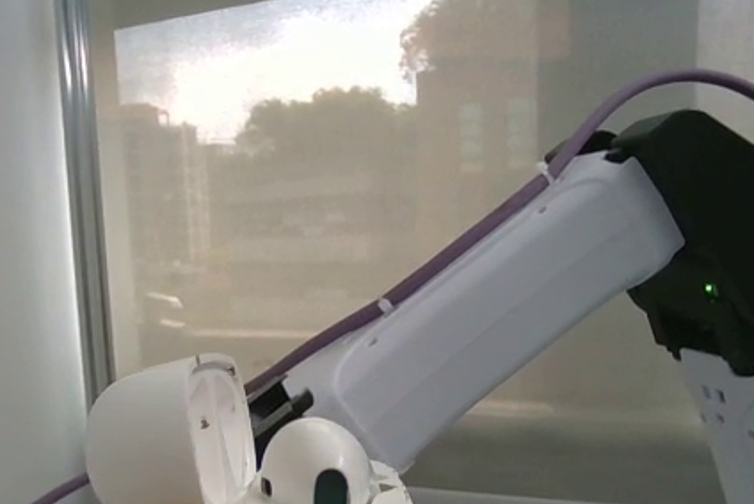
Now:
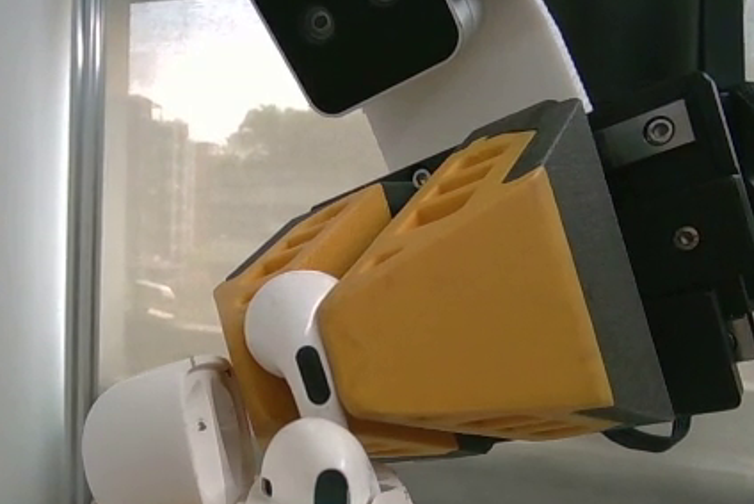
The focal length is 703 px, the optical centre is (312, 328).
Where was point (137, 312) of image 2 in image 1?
[150, 324]
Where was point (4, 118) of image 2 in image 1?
[4, 152]
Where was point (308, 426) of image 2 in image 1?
moved
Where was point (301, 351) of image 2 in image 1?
moved
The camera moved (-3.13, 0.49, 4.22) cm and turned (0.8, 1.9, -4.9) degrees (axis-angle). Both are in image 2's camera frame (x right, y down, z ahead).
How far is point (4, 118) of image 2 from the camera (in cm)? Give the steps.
In image 1: (4, 152)
Lens distortion: small
With the camera's turn undone = (4, 152) rotated by (-0.8, -1.9, 4.9) degrees = (-7, 133)
Shift in y = 133 - 118 = 15 px
Pixels from centre = 133 - 328 = -195 px
Depth = (focal length * move down - pixels from centre * move ahead) / shift = (703 * 0.49 - (-195) * 4.22) / 15 = (344.47 - (-822.9)) / 15 = 1167.37 / 15 = 77.8 cm
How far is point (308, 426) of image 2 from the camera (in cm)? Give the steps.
In image 1: it moved, so can't triangulate
Depth ~ 7.7 cm
